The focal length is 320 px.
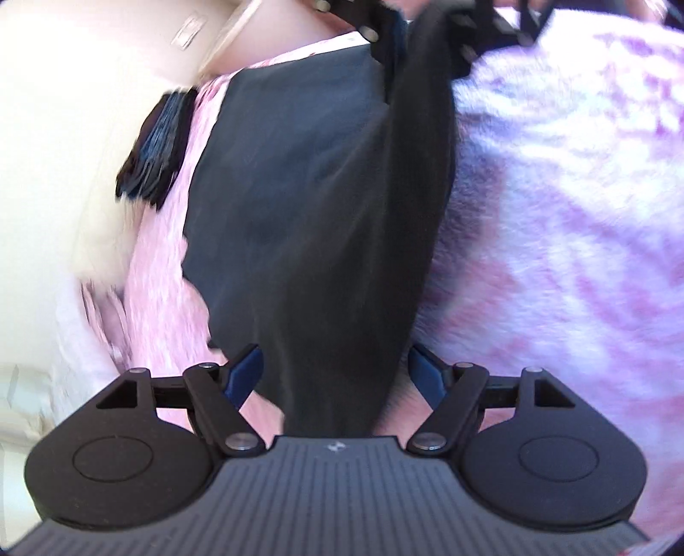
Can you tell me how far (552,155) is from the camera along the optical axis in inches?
4.99

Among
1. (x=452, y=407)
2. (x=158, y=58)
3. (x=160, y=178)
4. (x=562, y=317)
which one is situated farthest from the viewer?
(x=158, y=58)

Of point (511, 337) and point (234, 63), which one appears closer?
point (511, 337)

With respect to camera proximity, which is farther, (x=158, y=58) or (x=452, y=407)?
(x=158, y=58)

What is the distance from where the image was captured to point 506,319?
134mm

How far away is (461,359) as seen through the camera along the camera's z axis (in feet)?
0.483

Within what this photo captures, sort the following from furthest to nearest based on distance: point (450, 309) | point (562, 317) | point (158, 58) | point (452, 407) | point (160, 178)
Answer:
point (158, 58) > point (160, 178) > point (450, 309) > point (562, 317) > point (452, 407)

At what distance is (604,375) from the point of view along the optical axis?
0.301ft

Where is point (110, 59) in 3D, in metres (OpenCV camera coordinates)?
(-0.984, -0.934, 0.860)

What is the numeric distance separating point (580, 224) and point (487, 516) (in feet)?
0.424

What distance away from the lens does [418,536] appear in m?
0.037

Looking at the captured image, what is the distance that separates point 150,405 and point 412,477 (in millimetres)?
67

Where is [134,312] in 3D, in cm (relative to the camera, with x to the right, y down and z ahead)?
(-63.2, 11.4, 83.9)

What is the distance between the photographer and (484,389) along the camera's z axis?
0.271ft

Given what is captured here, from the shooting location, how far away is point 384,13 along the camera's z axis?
0.118 metres

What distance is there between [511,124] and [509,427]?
0.522 ft

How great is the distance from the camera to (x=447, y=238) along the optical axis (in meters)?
0.167

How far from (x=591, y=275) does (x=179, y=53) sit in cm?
169.3

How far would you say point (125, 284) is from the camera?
107.1cm

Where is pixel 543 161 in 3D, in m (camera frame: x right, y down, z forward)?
(0.103, -0.058, 0.130)

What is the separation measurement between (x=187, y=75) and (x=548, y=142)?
5.265 ft

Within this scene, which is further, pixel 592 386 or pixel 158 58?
pixel 158 58
